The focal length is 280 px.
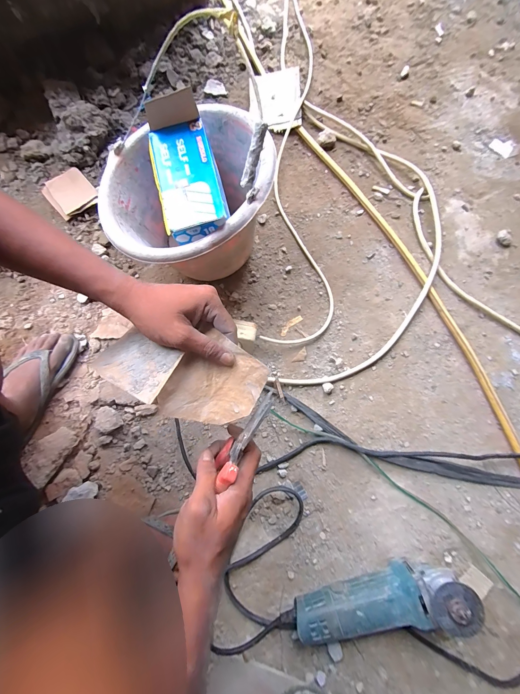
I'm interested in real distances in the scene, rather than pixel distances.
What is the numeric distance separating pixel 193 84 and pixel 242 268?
52.2cm

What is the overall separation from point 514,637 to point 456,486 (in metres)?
0.232

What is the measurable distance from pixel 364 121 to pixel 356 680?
1103mm

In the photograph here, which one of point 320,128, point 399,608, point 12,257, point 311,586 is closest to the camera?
point 12,257

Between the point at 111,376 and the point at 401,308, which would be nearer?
the point at 111,376

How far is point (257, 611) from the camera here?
52.5 cm

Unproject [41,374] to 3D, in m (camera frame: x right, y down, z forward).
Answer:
(-0.425, 0.051, 0.516)

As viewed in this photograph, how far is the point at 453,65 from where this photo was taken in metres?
0.709

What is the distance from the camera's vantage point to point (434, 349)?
1.937 ft

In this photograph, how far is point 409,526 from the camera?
0.549 metres

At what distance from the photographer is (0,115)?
661 millimetres

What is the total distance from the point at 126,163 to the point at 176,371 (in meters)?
0.400

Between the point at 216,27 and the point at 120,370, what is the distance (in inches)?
37.06

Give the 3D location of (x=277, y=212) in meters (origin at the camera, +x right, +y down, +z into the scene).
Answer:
(0.034, -0.302, 0.616)

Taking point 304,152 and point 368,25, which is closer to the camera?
point 304,152

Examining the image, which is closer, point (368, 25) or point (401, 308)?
point (401, 308)

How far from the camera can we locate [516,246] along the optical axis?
62.8 cm

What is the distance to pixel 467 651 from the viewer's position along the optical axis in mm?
538

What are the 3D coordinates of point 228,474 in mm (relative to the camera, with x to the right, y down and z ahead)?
(-34, 126, 296)

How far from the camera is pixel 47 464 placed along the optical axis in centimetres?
50.7

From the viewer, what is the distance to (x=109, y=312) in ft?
1.925

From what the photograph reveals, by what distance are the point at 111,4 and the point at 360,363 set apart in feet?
3.475

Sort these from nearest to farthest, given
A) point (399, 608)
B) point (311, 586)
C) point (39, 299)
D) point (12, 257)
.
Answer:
point (12, 257), point (399, 608), point (311, 586), point (39, 299)
